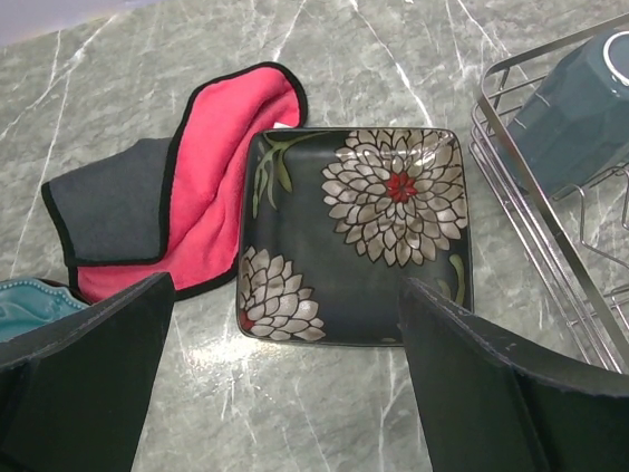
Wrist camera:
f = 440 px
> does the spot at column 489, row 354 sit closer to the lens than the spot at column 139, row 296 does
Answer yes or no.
yes
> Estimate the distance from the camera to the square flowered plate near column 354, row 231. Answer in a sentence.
Looking through the camera, the square flowered plate near column 354, row 231 is about 39.3 centimetres away.
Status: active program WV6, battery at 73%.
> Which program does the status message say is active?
The active program is WV6.
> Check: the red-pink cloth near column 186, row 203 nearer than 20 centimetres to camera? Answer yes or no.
no
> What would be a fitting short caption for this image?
Gripper above a floral dish
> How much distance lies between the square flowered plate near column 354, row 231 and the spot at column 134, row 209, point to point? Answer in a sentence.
The square flowered plate near column 354, row 231 and the spot at column 134, row 209 are 20.3 centimetres apart.
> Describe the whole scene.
A dark square dish decorated with large pale flowers sits on a grey marbled surface, next to a folded pink and grey cloth with black edging. On the right, a metal wire rack holds a blue-grey cup, and a teal object is partly visible on the left. Two dark gripper fingers reach in from the bottom.
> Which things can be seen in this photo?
A floral dish, a two-tone cloth, a wire rack holding a blue-grey cup, part of a teal object, and two dark gripper fingers.
